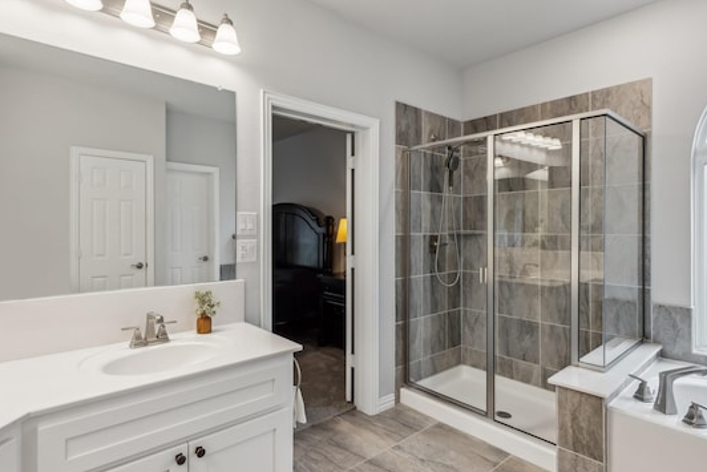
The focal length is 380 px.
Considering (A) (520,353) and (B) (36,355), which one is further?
(A) (520,353)

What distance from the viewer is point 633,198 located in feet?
8.26

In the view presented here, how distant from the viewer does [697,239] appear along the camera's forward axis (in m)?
2.47

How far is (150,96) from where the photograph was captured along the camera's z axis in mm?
1744

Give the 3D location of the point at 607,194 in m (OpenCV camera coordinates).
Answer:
(1.48, -0.24, 2.30)

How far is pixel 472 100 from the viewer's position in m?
3.43

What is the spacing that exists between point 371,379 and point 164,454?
1.73 metres

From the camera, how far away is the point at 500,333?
286 cm

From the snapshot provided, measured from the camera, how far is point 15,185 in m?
1.39

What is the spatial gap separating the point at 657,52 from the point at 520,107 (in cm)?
87

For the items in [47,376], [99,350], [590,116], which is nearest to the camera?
[47,376]

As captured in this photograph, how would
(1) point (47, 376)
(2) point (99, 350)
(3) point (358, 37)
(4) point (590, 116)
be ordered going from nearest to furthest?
1. (1) point (47, 376)
2. (2) point (99, 350)
3. (4) point (590, 116)
4. (3) point (358, 37)

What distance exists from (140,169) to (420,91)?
7.32 ft

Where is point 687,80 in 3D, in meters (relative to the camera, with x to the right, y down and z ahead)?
(2.02, -0.94, 2.41)

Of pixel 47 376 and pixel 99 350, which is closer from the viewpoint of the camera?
pixel 47 376

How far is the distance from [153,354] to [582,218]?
2.35m

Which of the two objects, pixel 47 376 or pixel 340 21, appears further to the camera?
pixel 340 21

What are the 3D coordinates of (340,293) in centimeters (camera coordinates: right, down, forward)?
(-14, 59, 394)

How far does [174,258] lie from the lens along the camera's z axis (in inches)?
71.8

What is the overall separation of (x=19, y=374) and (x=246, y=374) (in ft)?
2.48

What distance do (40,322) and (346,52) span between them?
2.28 m

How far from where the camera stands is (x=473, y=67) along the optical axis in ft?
11.1

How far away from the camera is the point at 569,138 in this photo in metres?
2.36
